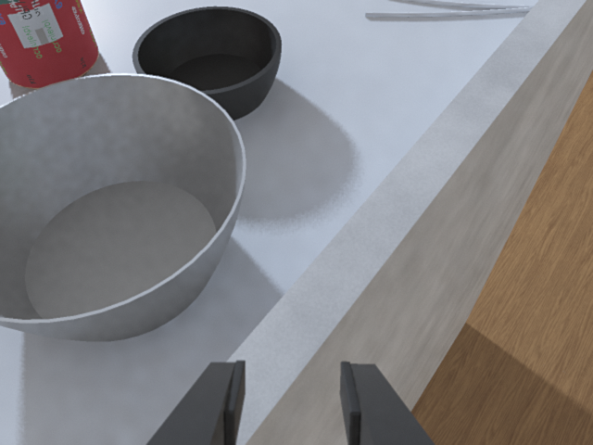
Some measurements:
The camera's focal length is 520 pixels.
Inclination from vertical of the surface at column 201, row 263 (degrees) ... 12°
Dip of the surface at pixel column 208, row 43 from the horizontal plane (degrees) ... 67°
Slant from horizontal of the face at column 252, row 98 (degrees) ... 71°
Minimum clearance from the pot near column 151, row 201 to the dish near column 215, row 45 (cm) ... 3.1 cm
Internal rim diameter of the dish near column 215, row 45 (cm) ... 9.8 cm
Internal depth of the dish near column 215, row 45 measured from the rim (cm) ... 3.3 cm
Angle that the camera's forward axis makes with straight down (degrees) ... 37°
